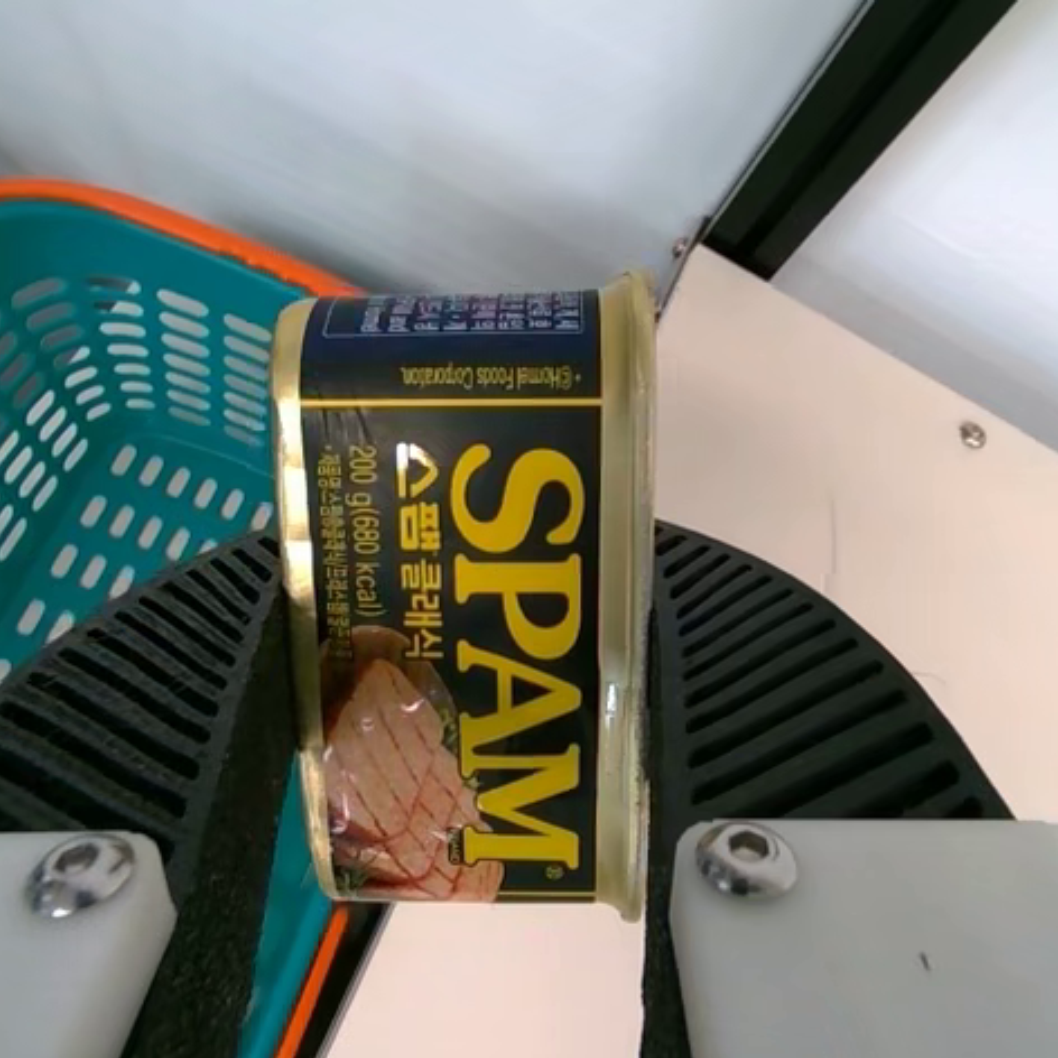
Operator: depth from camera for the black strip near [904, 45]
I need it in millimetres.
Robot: Around 322 mm.
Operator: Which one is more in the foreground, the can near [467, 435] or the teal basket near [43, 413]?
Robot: The can.
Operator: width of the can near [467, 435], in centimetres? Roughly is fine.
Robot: Around 5 cm.
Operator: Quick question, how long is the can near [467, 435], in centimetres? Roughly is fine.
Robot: Around 8 cm.
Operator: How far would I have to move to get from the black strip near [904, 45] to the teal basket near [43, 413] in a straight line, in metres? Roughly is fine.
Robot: Around 0.45 m.
